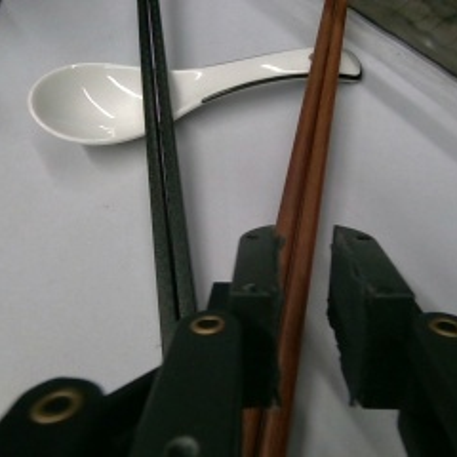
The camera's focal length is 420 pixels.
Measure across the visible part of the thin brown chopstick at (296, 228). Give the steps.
Physical span ≈ 1.3 cm
Opposite edges: (277, 225), (316, 231)
Apparent span = sqrt((316 - 277)^2 + (231 - 225)^2) = 39 px
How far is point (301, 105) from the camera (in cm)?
16.0
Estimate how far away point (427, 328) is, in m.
0.066
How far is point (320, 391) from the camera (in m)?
0.120
